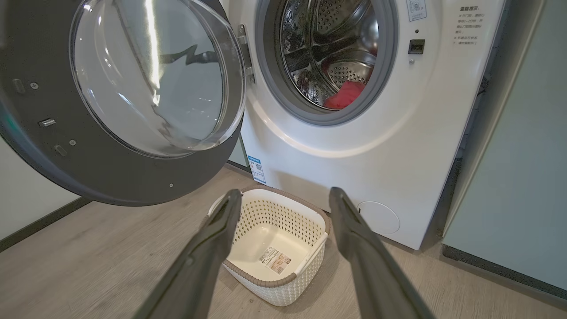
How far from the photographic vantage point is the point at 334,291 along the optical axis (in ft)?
1.66

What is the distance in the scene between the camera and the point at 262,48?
534 mm

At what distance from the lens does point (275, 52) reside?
57.7cm

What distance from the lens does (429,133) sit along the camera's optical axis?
38.0cm

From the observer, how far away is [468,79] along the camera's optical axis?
30.6 centimetres

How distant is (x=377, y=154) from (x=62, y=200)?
1311 millimetres

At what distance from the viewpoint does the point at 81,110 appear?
10.77 inches

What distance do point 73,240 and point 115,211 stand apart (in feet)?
0.55

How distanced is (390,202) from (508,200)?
0.21m

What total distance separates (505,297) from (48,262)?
1341mm

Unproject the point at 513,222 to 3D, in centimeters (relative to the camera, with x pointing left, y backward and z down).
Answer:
(-41.8, -36.9, 11.3)

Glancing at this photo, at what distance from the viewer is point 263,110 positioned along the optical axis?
645 mm

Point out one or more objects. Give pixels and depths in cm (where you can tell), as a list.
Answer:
- clothes (347, 95): 64.7 cm
- drum (328, 44)
- washing machine door (111, 177): 30.9 cm

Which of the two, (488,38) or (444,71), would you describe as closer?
(488,38)

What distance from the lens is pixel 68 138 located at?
262mm

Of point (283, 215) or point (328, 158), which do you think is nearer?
point (328, 158)

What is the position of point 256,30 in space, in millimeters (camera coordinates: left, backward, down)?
(65, -515, -313)

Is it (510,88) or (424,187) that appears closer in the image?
(510,88)
